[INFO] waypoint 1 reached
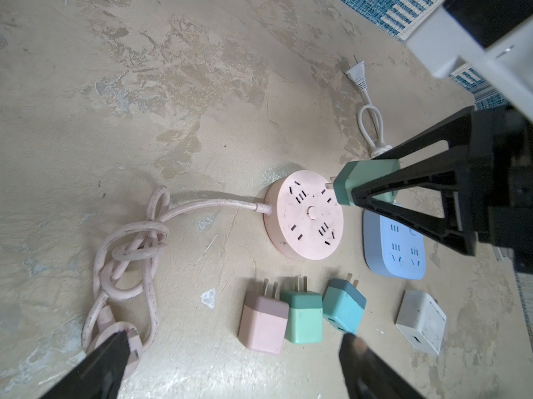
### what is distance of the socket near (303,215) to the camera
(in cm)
~27cm

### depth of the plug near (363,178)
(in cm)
~21cm

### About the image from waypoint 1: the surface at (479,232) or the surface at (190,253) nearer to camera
The surface at (479,232)

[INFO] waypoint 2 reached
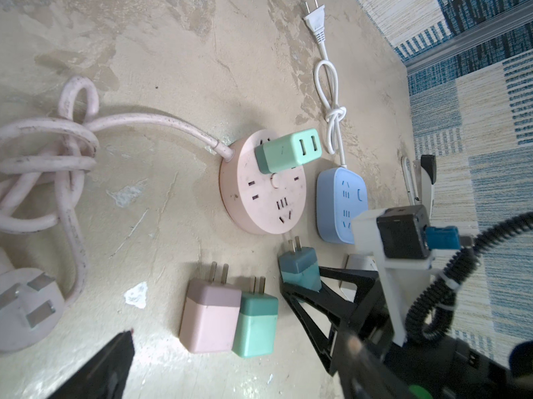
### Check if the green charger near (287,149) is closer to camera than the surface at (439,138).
Yes

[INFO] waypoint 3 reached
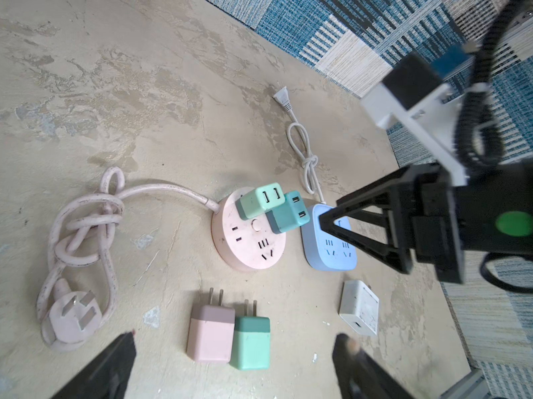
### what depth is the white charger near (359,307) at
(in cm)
~37cm

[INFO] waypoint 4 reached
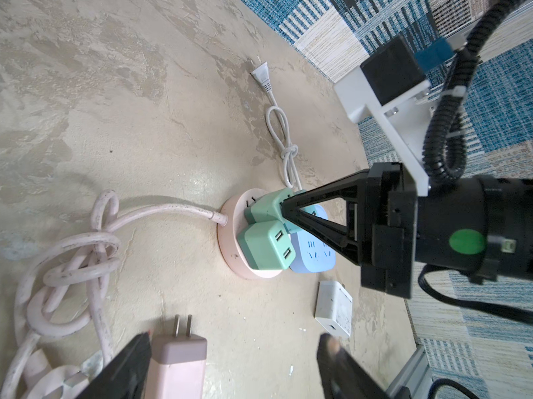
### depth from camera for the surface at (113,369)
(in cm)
~6cm

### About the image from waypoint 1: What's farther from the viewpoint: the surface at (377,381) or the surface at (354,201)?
The surface at (354,201)

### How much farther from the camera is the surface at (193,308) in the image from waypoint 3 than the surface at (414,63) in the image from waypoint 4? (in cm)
8cm

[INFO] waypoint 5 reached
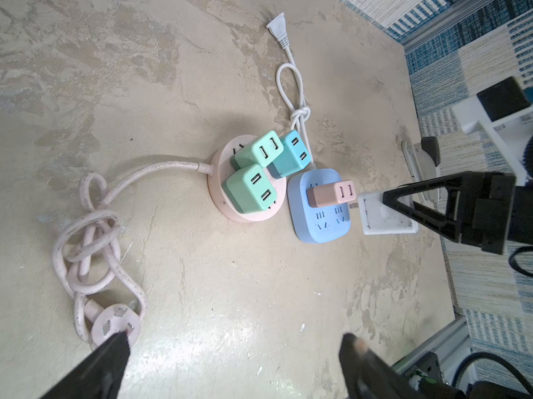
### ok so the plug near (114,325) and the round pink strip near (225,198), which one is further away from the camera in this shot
The round pink strip

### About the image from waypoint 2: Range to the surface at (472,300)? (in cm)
~65cm

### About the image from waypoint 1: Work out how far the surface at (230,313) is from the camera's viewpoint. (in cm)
~23cm

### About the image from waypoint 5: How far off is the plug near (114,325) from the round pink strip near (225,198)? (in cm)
~14cm

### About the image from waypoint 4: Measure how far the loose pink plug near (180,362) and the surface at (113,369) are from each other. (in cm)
~13cm

